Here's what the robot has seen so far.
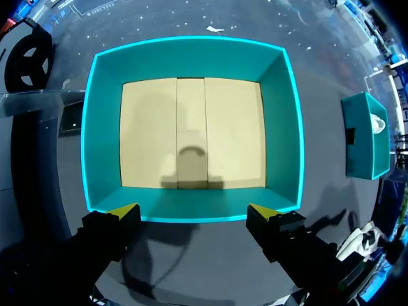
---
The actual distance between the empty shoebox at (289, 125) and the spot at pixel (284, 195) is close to 0.134 m.
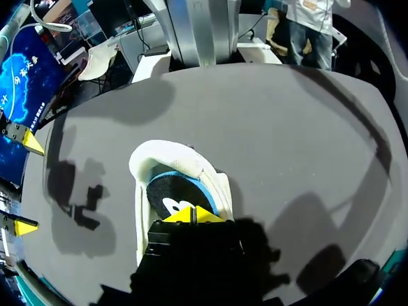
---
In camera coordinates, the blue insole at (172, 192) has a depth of 0.115 m.
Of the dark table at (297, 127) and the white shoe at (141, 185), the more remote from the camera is the dark table.
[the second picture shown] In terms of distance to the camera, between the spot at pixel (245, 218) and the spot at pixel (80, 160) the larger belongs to the spot at pixel (80, 160).
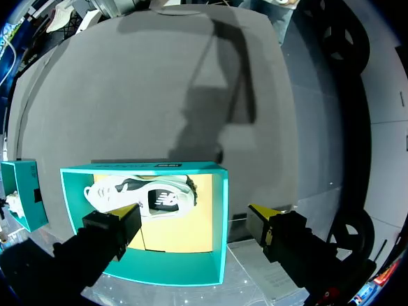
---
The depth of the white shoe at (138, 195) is 0.272 m.
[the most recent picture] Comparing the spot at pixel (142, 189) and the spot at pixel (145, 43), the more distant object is the spot at pixel (145, 43).
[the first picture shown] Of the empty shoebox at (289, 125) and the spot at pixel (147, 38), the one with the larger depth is the spot at pixel (147, 38).
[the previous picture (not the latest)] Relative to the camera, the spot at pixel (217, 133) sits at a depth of 0.226 m.
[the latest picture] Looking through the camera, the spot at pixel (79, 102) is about 0.344 m away.
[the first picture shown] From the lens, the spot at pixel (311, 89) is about 0.352 m away.
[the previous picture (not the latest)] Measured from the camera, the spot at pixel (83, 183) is 0.218 m away.
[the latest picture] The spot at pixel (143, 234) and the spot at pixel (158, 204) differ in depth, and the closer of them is the spot at pixel (158, 204).
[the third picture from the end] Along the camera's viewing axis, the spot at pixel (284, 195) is 0.253 m out.
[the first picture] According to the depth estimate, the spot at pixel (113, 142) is 0.294 m from the camera.
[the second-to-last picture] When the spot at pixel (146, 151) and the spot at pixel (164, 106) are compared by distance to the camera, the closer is the spot at pixel (146, 151).
